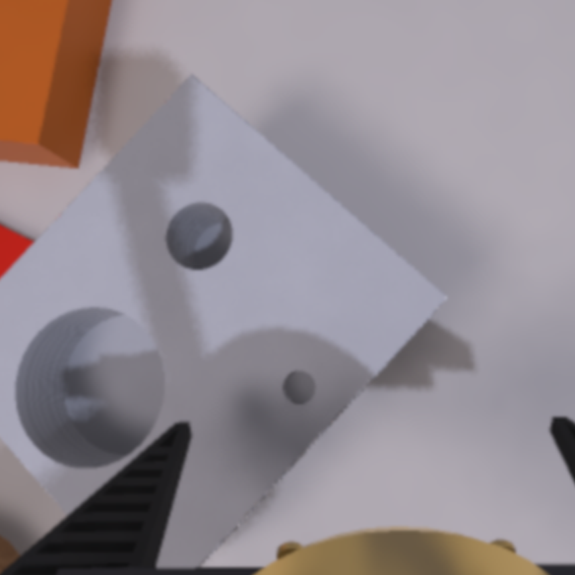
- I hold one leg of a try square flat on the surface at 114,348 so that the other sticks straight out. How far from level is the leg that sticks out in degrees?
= 90
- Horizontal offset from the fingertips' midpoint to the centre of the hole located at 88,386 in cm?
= 8.9
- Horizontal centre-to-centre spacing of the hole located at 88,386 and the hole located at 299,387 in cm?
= 6.7
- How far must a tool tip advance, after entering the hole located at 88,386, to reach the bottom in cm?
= 2.7
